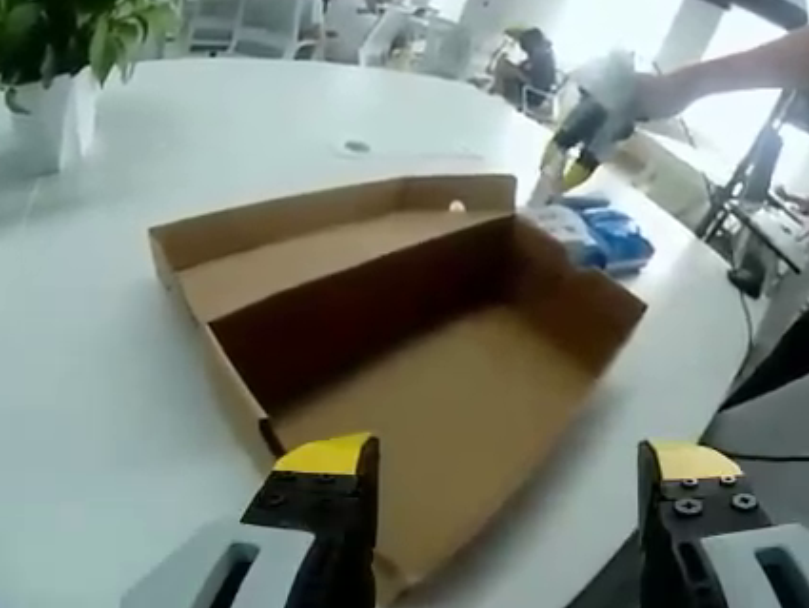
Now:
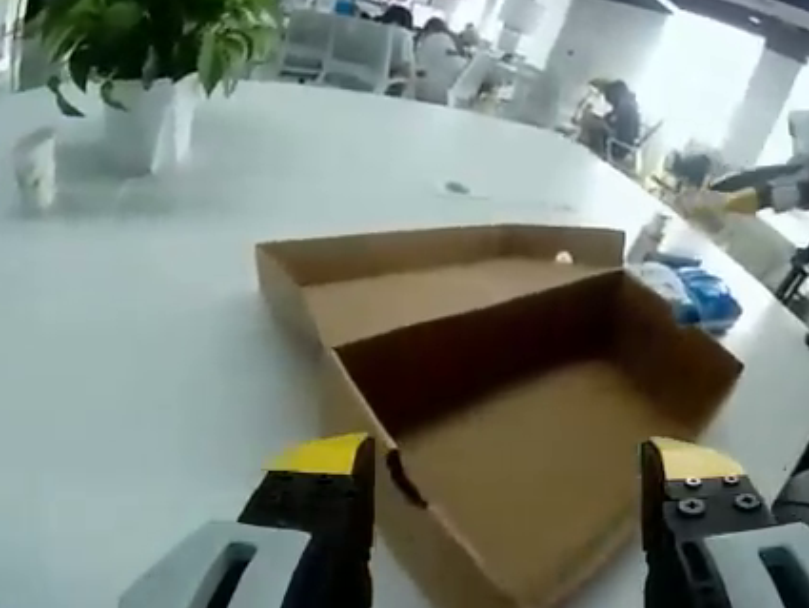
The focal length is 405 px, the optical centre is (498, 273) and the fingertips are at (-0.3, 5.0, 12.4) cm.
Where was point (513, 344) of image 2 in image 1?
[401, 299]
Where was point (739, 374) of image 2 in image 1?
[642, 315]
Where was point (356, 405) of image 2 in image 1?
[232, 379]
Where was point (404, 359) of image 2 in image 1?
[285, 326]
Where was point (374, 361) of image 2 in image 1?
[251, 332]
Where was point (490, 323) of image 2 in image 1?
[371, 280]
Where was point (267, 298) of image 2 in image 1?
[163, 282]
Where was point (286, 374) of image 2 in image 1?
[185, 358]
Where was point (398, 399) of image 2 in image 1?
[285, 367]
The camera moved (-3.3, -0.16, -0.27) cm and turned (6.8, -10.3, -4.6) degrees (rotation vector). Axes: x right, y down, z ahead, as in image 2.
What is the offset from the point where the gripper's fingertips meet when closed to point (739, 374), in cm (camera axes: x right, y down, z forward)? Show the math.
In image 1: (642, 315)
Lens distortion: too large to triangulate
Estimated depth: about 29.2 cm
Right of the camera: about 20.5 cm
Down from the camera: about 8.6 cm
From the fingertips = (right, down, depth) - fingertips = (20.5, 8.6, 29.2) - (-0.3, 5.0, 12.4) = (20.8, 3.6, 16.8) cm
Between the fingers? no
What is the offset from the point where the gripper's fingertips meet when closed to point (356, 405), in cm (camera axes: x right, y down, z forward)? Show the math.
In image 1: (232, 379)
Lens distortion: too large to triangulate
Estimated depth: about 16.4 cm
Right of the camera: about -6.3 cm
Down from the camera: about 5.8 cm
From the fingertips = (right, down, depth) - fingertips = (-6.3, 5.8, 16.4) - (-0.3, 5.0, 12.4) = (-6.0, 0.8, 4.0) cm
Between the fingers? no
